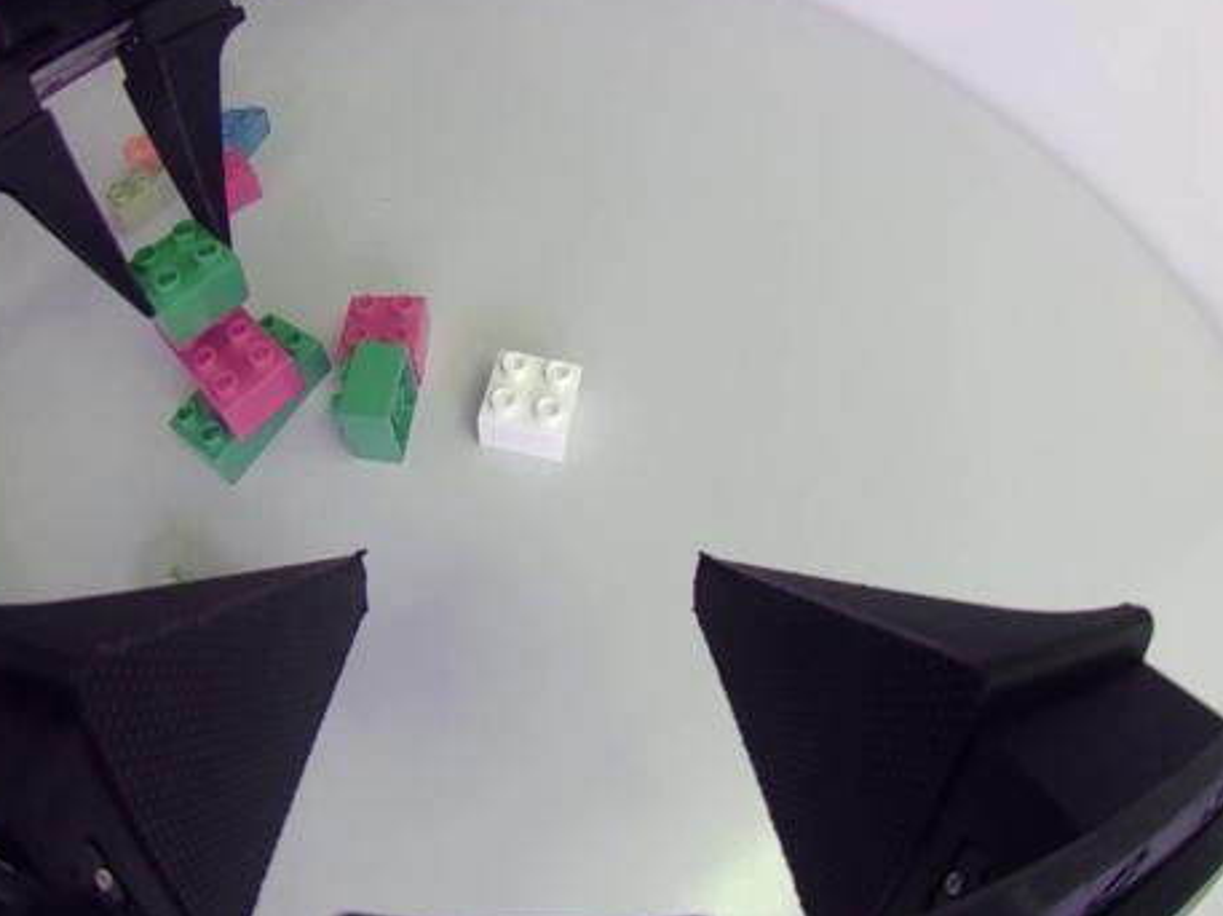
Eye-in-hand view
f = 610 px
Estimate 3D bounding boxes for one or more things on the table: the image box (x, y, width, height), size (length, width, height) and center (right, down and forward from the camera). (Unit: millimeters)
1. white toy brick: [476, 351, 107, 110], [31, 31, 23], [-29, -18, 219] mm

